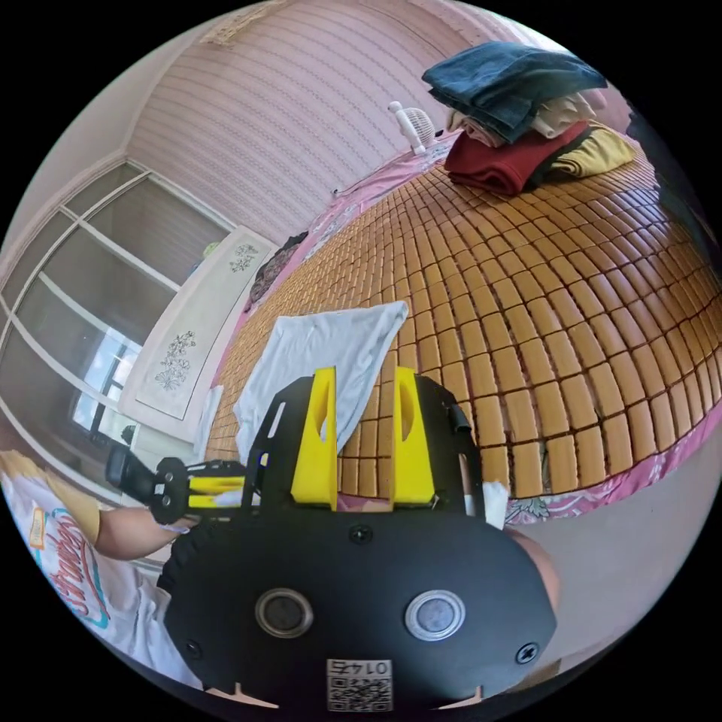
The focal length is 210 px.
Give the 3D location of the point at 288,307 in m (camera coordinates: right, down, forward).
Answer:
(-0.256, -0.215, 0.687)

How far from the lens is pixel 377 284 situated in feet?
1.165

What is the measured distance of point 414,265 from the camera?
305mm

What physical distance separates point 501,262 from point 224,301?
1.807 m

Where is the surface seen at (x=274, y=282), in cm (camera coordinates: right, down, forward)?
(-56.8, -55.9, 122.5)

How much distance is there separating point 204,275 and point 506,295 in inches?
77.29

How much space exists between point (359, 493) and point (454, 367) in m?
0.163

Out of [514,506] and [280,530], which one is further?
[514,506]

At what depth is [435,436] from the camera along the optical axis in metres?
0.075

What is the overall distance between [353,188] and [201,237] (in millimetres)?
1605

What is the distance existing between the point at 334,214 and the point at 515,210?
1242 millimetres

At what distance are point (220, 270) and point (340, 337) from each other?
5.871 feet

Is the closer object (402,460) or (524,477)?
(402,460)

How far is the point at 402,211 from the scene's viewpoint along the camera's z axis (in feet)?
1.476

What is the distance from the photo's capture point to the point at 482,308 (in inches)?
7.81

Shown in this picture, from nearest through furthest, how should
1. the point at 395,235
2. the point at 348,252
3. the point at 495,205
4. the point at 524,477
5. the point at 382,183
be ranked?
1. the point at 524,477
2. the point at 495,205
3. the point at 395,235
4. the point at 348,252
5. the point at 382,183

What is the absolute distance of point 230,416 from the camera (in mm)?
622

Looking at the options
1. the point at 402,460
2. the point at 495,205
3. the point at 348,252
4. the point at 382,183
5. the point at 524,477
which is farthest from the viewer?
the point at 382,183

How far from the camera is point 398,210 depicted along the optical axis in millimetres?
468

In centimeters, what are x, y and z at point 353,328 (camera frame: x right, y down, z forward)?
(-1.5, -6.5, 33.0)

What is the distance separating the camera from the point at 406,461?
68mm

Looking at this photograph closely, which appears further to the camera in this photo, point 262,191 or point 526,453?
point 262,191

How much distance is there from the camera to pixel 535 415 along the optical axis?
0.422ft
